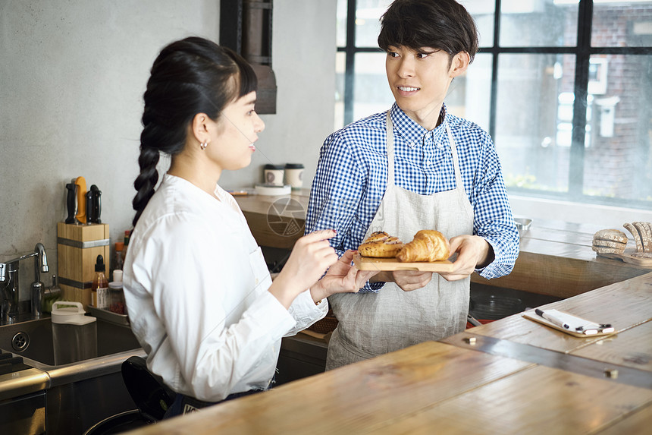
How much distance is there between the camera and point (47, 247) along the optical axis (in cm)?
267

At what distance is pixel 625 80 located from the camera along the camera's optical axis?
4.86m

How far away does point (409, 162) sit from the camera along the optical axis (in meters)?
1.59

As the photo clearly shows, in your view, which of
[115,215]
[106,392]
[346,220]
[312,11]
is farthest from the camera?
[312,11]

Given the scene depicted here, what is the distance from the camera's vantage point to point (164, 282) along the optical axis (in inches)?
42.6

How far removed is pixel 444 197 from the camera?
1.60 metres

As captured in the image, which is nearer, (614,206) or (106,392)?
(106,392)

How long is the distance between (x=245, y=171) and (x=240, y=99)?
89.8 inches

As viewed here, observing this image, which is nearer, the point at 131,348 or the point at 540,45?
the point at 131,348

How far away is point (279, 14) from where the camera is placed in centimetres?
355

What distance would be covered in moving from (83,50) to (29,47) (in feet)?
0.73

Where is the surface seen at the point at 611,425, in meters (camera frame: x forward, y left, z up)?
(0.87, -0.37, -0.27)

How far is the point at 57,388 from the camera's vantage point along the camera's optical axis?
215 centimetres

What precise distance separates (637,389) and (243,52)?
8.27 feet

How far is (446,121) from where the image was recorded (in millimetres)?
1646

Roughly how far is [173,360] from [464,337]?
52 centimetres

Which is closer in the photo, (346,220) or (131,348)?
(346,220)

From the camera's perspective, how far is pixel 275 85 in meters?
3.13

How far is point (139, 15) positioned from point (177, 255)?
2.12m

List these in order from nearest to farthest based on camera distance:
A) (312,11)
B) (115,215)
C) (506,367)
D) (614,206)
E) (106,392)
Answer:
(506,367) < (106,392) < (115,215) < (312,11) < (614,206)

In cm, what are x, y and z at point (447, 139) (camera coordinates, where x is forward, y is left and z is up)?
(164, -29, 19)

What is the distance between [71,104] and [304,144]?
1.47 metres

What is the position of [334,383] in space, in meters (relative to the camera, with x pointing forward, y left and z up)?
(0.97, -0.01, -0.24)
